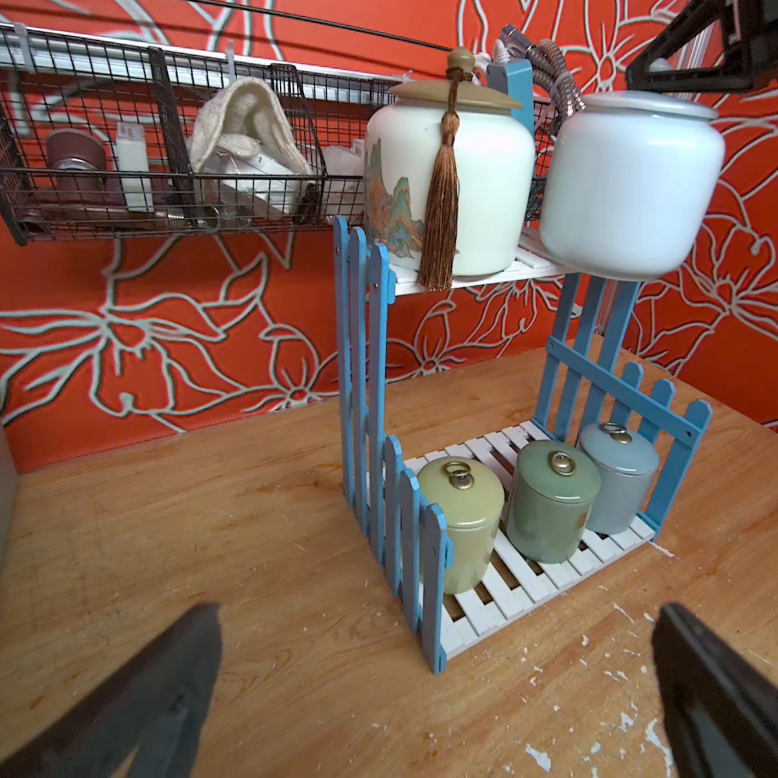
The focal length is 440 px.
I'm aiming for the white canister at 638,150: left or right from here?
right
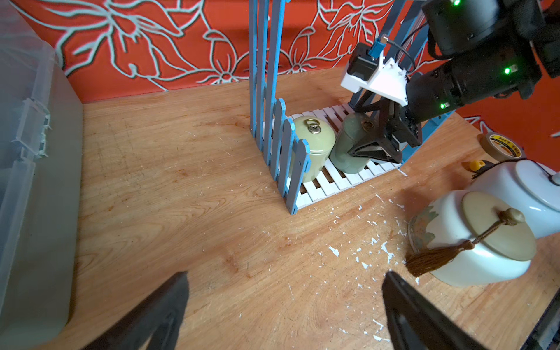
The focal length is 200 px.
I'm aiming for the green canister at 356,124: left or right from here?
right
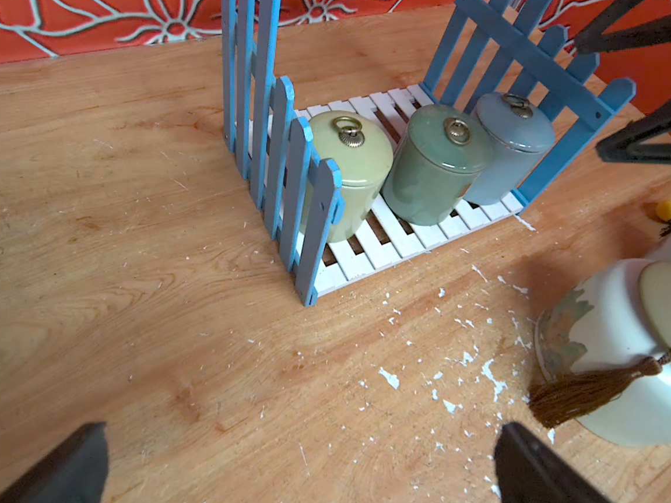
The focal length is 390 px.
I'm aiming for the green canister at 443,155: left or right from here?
right
